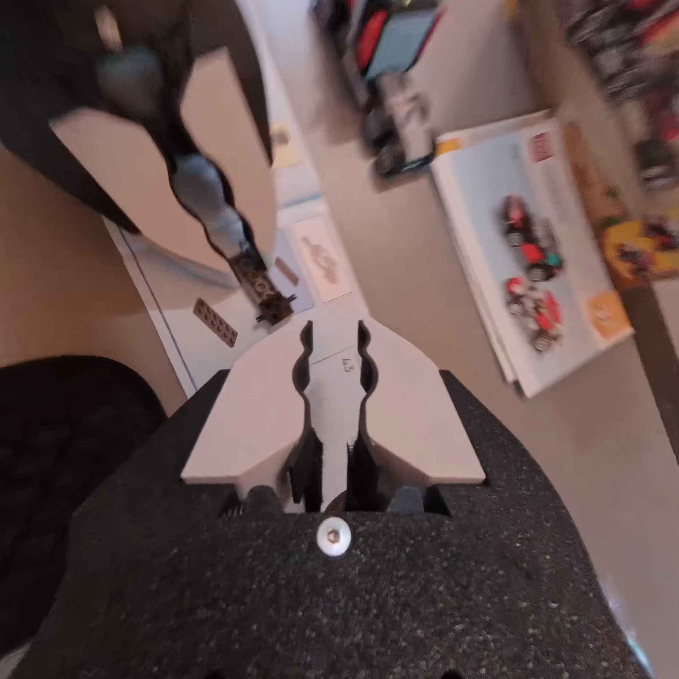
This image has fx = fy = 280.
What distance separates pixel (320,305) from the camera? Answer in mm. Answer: 191 mm
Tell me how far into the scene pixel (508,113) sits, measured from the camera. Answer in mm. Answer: 234 mm
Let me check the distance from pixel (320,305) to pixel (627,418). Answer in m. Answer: 0.294 m
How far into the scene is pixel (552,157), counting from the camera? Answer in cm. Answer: 23.9 cm
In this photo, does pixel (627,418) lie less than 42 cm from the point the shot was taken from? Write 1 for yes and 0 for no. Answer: 1
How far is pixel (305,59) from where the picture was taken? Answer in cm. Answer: 19.2 cm
